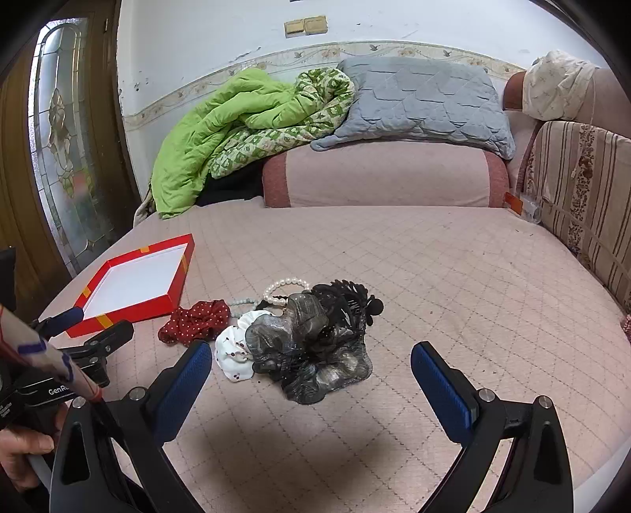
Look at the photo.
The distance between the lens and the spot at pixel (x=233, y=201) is 30 inches.
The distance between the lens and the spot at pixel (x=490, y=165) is 22 inches.
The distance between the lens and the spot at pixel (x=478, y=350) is 9 inches.
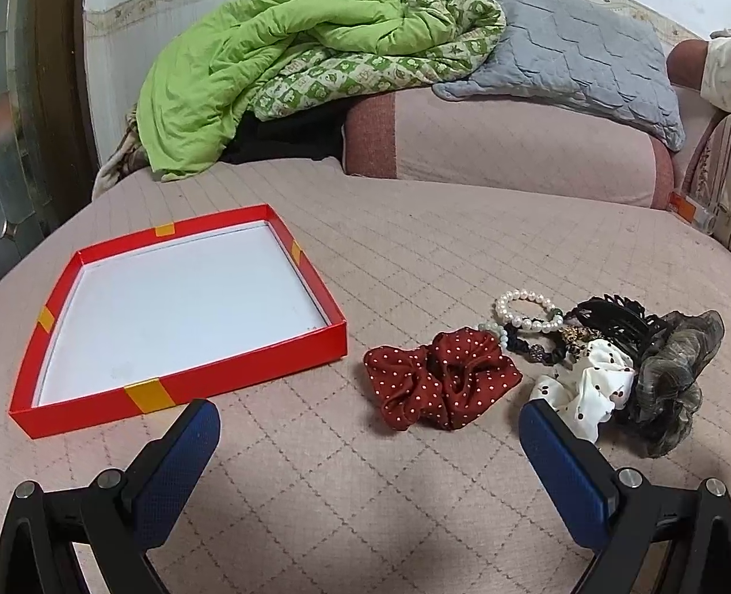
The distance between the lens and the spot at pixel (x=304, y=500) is 6 inches.
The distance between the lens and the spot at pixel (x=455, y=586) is 5 inches.
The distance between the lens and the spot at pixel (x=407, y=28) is 21 inches.
